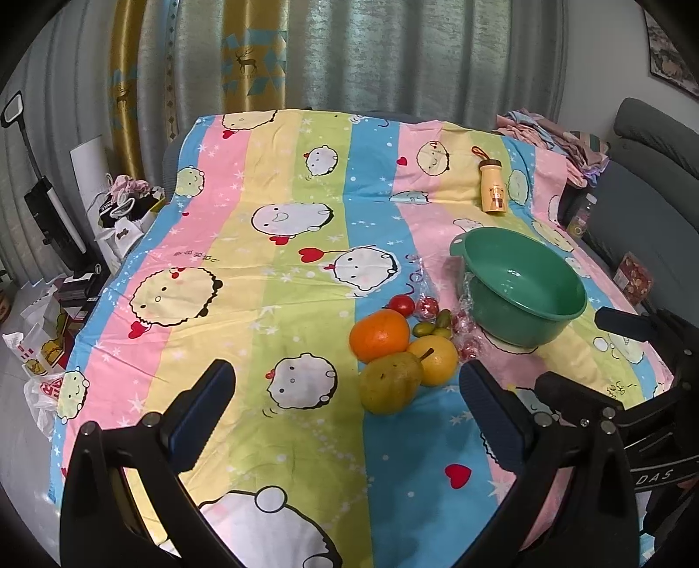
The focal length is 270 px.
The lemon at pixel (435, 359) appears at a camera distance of 24.4 cm.
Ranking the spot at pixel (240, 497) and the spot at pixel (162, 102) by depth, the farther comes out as the spot at pixel (162, 102).
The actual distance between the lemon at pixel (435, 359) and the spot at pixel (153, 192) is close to 89.2 cm.
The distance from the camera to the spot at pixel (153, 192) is 64.5 cm.
